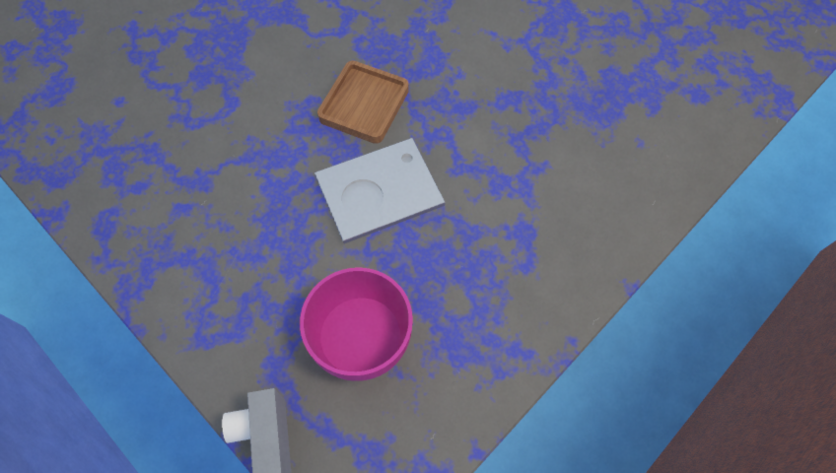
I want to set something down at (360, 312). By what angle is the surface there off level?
0 degrees
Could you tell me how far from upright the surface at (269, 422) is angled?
90 degrees
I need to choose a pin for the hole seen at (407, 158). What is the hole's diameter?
1.2cm
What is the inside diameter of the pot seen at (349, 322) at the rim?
9.4cm
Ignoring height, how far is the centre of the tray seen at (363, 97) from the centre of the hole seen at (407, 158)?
9.2cm
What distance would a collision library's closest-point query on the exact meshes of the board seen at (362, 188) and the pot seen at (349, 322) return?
5.5cm
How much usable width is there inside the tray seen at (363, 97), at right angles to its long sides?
6.9cm
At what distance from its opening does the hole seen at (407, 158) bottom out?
0.6cm
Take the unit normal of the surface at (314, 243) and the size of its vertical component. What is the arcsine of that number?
90 degrees
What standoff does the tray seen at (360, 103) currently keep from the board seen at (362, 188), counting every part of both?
1.3cm
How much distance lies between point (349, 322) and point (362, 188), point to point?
15.0cm
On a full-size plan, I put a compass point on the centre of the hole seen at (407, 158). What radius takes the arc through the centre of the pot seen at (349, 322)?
20.4cm
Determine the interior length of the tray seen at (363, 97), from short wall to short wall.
7.8cm
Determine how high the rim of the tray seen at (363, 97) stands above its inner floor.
0.8cm
